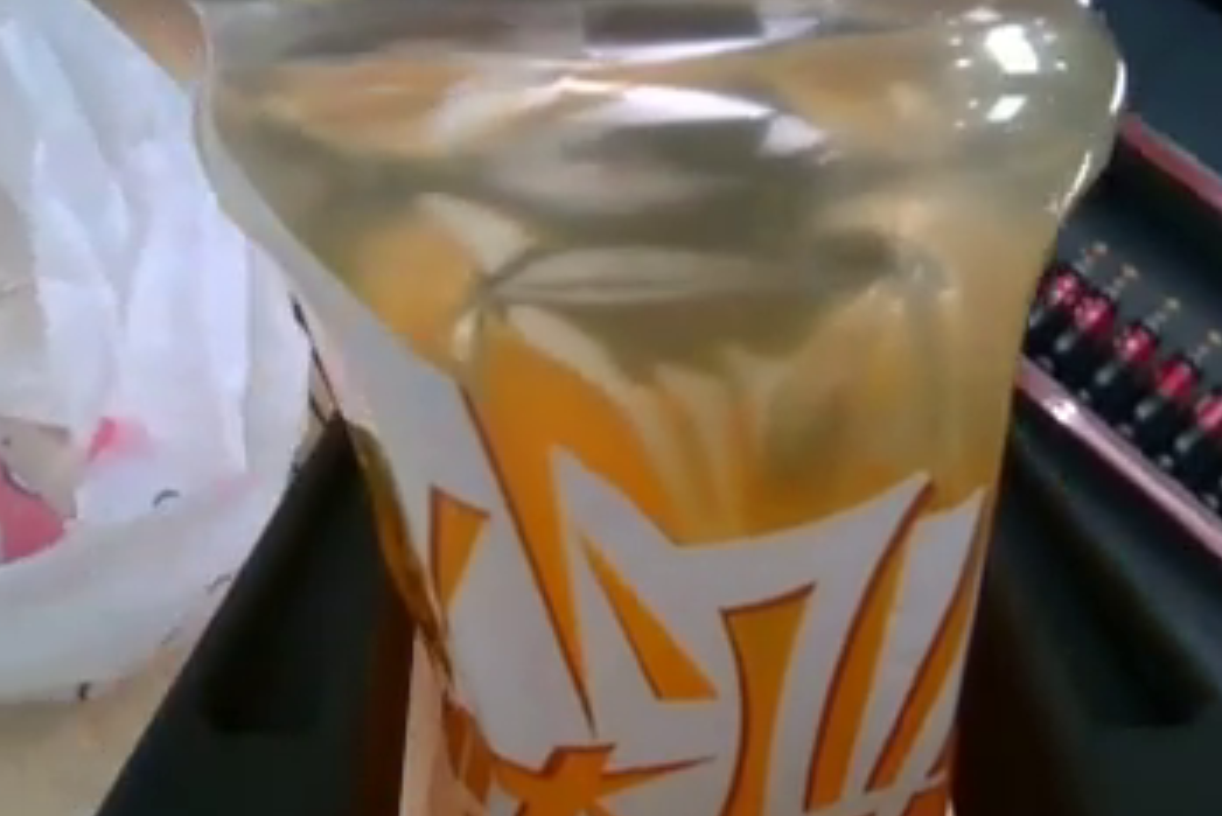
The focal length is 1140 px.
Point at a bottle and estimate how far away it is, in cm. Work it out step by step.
Pixel: (1122, 376)
Endpoints: (1099, 410), (1173, 300)
Size in the image = √((1173 − 1099)² + (410 − 300)²) = 133 px
Real size ≈ 20.3 cm
Depth = focal length × real size / size in the image = 1140 × 20.3 / 133 = 174.0 cm
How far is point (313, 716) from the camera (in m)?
0.08
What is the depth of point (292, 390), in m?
0.35
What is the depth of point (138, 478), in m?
0.33
